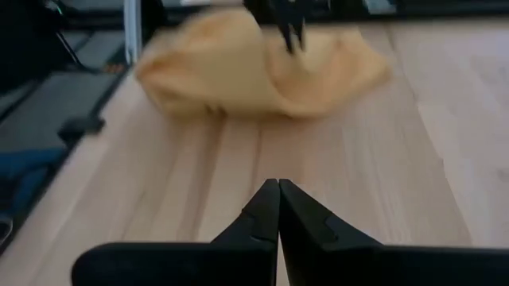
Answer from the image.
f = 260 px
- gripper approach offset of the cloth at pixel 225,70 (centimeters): 19
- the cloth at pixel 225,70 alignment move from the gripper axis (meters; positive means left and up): (0.04, 0.03)
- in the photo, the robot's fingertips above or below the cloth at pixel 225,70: below
